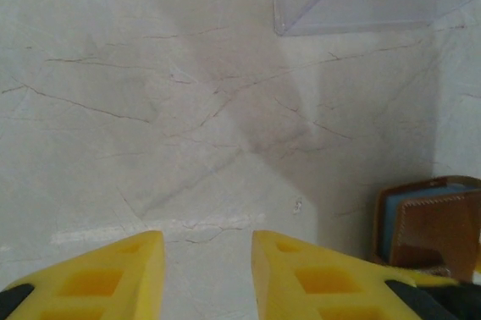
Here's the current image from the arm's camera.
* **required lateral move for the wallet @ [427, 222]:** right
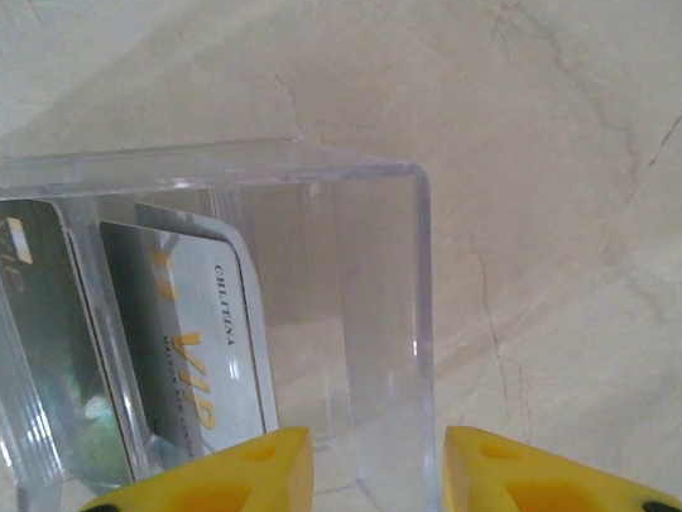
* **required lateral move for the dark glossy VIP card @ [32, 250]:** left
